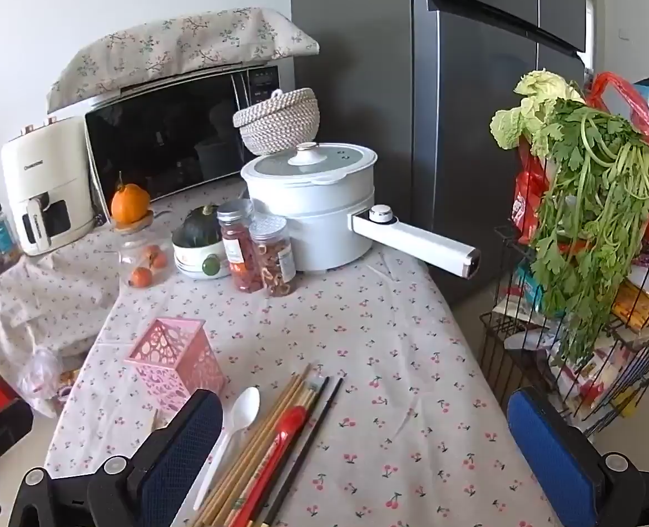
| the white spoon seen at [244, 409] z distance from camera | 0.358 m |
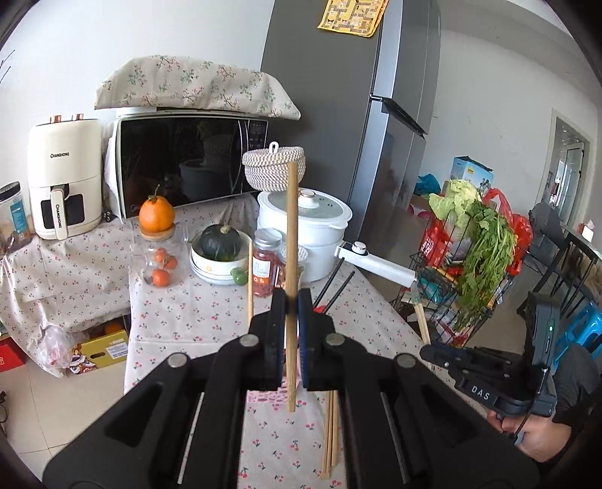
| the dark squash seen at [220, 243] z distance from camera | 0.497 m |
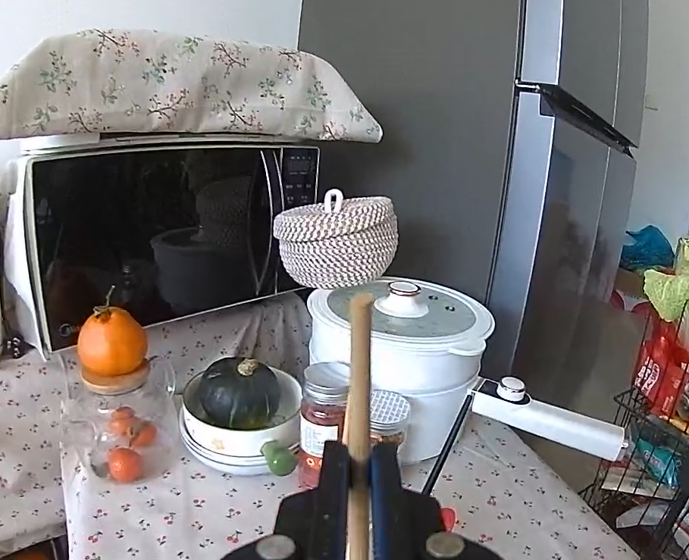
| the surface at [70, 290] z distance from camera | 0.506 m |
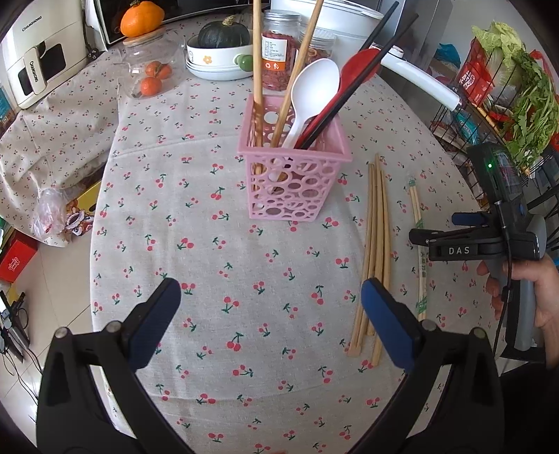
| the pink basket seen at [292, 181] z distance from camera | 0.164 m |
